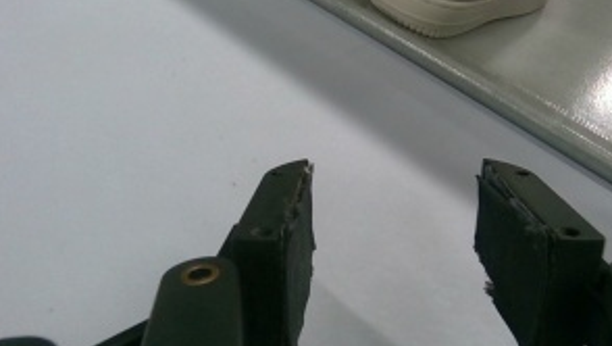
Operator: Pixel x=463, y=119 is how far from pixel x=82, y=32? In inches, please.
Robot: 7.0
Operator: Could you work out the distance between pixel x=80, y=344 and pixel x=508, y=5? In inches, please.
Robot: 10.6
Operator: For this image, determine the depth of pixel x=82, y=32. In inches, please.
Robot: 8.5
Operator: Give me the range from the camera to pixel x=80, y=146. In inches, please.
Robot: 6.8
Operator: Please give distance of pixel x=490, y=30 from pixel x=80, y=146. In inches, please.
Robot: 8.8
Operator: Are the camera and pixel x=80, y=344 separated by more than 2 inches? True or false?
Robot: True.
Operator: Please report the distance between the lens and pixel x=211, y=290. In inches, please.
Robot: 2.6
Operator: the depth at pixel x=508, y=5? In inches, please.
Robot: 10.2
